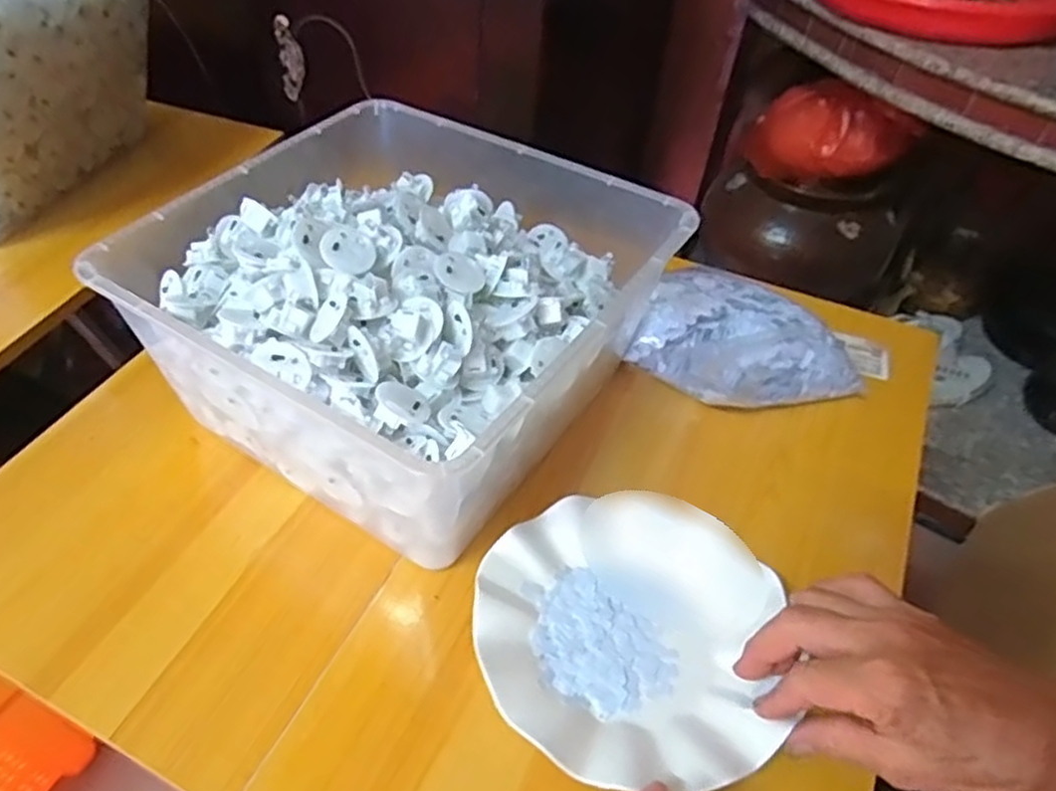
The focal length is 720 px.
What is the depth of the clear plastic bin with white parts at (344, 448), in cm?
51.3
